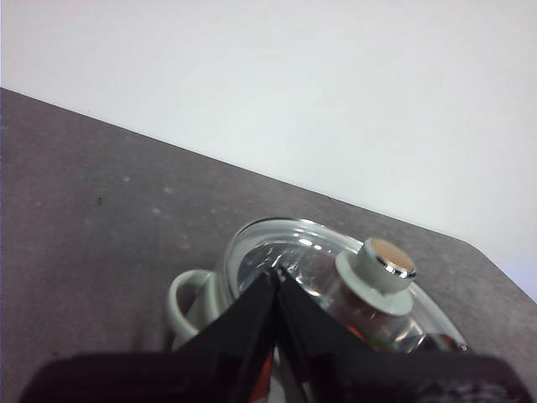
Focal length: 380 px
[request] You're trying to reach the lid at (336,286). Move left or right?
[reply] right
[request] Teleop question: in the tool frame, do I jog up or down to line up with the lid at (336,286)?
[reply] down
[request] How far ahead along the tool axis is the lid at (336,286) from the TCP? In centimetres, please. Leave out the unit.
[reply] 14.6
